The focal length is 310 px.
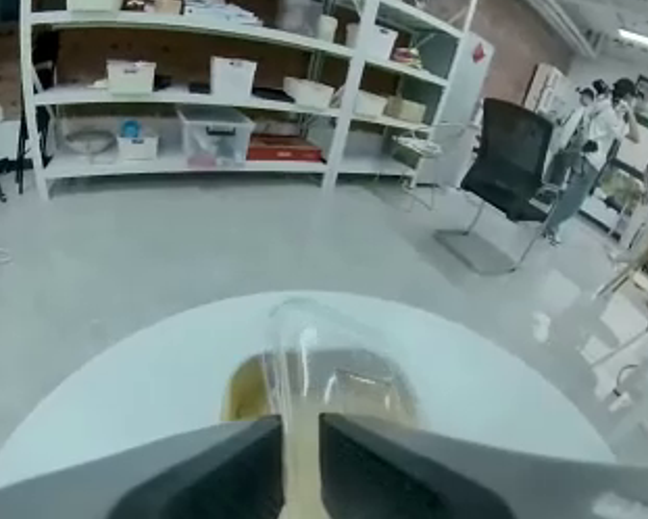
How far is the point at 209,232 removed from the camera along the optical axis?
156.9cm

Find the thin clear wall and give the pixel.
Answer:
(305,426)

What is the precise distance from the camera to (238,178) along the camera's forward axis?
2.188 meters

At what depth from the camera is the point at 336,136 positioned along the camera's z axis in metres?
2.210

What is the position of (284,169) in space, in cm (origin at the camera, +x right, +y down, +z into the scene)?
(-27.4, -63.6, 216.0)

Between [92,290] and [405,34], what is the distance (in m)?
3.167

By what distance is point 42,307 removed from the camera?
905 millimetres

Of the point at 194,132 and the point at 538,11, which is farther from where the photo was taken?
the point at 538,11

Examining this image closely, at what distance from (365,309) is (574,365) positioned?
1717 millimetres

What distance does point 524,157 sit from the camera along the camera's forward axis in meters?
1.589

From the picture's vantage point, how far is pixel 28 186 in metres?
1.466

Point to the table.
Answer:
[119, 386]

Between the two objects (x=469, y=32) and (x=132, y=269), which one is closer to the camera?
(x=132, y=269)

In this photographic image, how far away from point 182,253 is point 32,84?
1.220 metres

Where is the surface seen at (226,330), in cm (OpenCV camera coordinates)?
(-8.6, 6.3, 26.6)

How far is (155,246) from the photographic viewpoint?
136.1 cm

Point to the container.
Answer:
(336,372)

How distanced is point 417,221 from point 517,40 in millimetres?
3276

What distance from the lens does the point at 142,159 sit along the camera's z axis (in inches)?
65.86
